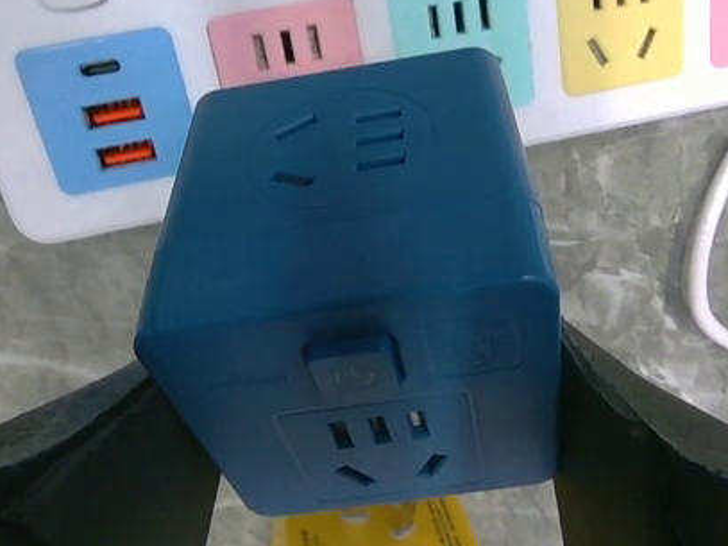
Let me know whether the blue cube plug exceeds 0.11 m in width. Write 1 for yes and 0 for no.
0
